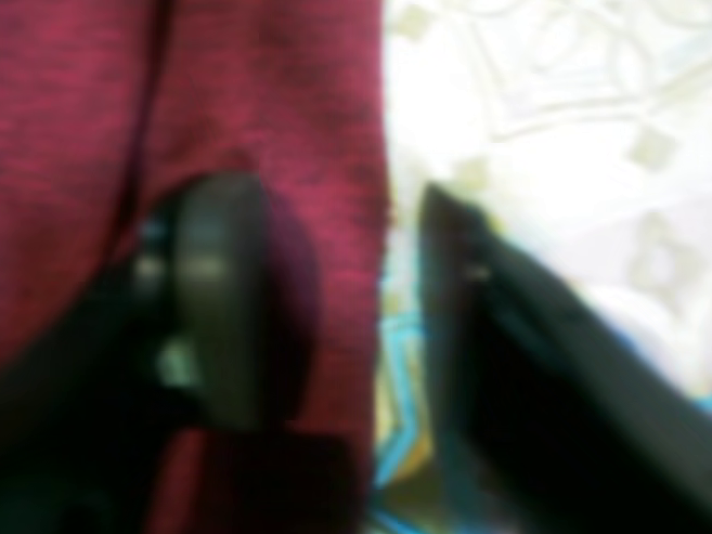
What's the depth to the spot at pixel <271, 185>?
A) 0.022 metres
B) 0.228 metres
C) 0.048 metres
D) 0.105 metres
D)

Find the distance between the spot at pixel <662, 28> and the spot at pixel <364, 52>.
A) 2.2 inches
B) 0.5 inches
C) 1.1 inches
A)

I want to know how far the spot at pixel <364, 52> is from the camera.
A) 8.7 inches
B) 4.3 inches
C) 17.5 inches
B)

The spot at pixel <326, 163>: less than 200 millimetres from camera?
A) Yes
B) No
A)

